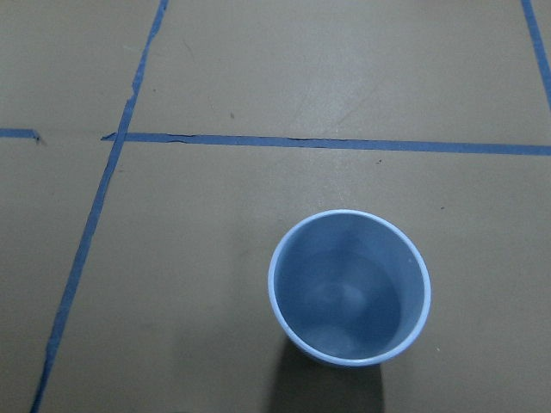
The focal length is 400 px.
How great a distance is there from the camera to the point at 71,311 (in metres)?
0.303

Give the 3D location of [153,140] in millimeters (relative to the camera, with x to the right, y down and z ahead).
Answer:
(-115, -60, 373)

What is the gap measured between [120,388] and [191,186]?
0.164 metres

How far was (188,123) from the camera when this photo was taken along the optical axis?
0.379 meters

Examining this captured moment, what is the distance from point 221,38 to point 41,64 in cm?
19.6

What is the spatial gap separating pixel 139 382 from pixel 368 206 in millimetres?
216

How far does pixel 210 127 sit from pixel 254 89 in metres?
0.060

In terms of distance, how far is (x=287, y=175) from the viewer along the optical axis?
1.135 ft

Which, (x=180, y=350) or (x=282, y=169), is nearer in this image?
(x=180, y=350)

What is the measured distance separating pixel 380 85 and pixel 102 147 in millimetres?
270

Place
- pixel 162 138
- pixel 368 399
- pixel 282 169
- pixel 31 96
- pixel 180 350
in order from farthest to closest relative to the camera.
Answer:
pixel 31 96 → pixel 162 138 → pixel 282 169 → pixel 180 350 → pixel 368 399

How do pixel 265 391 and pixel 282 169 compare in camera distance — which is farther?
pixel 282 169

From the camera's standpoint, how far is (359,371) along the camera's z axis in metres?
0.272

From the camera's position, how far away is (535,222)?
1.027 ft

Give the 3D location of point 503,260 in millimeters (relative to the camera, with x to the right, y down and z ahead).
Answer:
(172, 42, 301)

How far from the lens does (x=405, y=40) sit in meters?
0.410

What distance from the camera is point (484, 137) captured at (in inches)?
13.82

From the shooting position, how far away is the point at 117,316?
300mm

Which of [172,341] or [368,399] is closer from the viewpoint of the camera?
[368,399]

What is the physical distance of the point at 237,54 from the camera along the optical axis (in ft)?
1.364

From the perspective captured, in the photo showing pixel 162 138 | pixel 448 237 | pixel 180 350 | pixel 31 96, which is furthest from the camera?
pixel 31 96

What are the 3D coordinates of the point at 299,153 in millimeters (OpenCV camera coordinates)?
(20, -46, 355)

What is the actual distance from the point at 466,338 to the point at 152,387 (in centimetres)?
22.1
